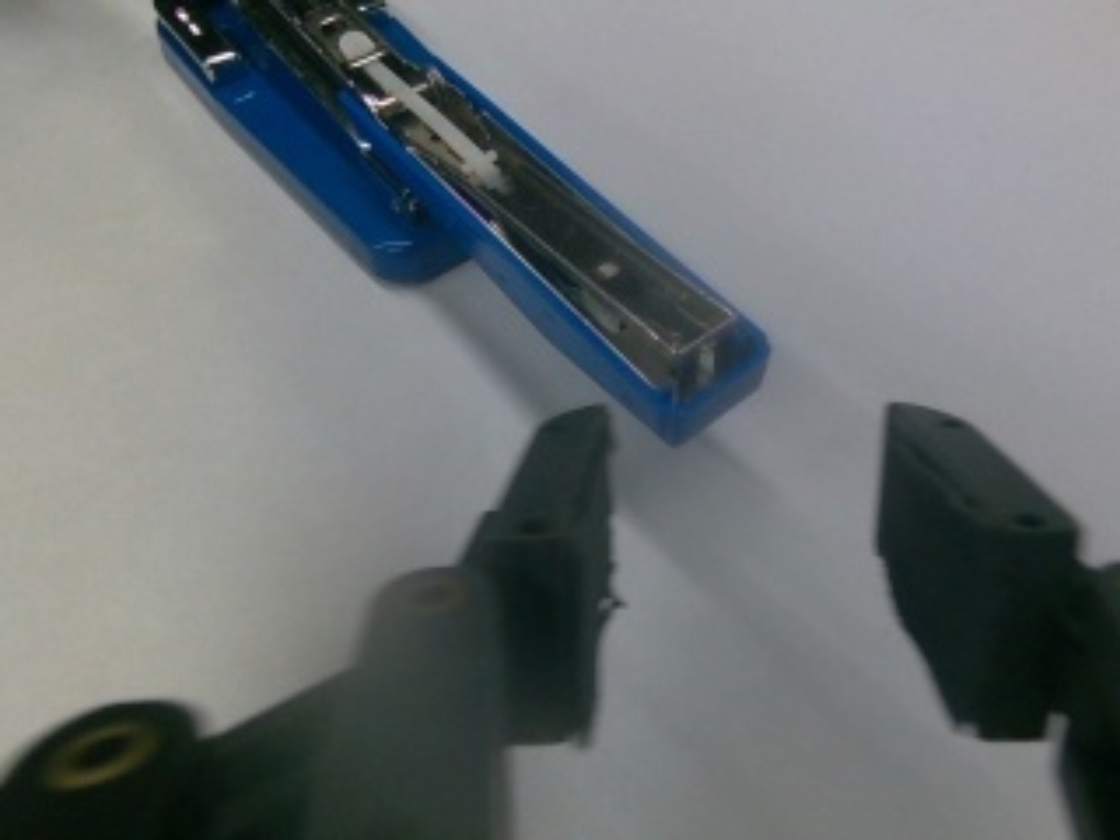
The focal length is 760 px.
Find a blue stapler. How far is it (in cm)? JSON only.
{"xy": [435, 187], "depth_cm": 15.6}
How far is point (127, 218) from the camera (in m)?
0.185
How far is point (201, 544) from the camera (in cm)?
14.2
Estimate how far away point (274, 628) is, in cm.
13.5
